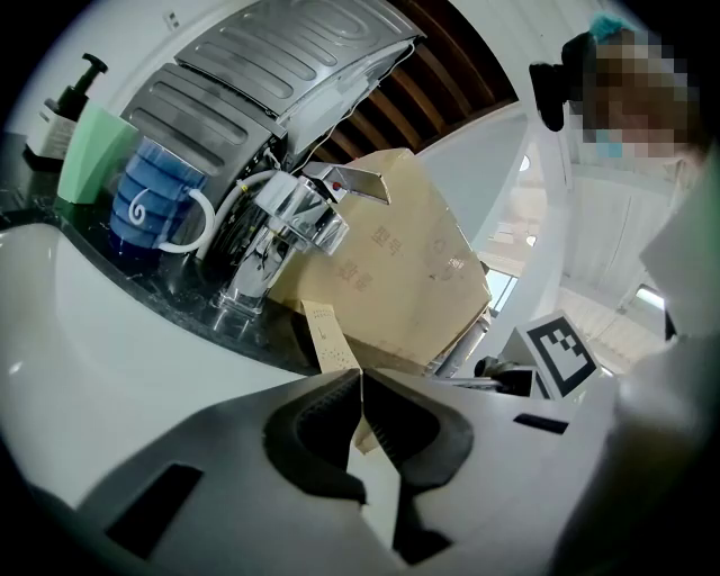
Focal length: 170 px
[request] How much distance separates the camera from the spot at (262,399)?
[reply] Around 0.063 m.
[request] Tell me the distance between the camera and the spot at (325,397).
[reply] I'd estimate 0.071 m.
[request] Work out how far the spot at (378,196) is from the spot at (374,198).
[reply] Best guess: 0.009 m.
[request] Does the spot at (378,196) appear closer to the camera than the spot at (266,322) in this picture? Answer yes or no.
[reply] yes
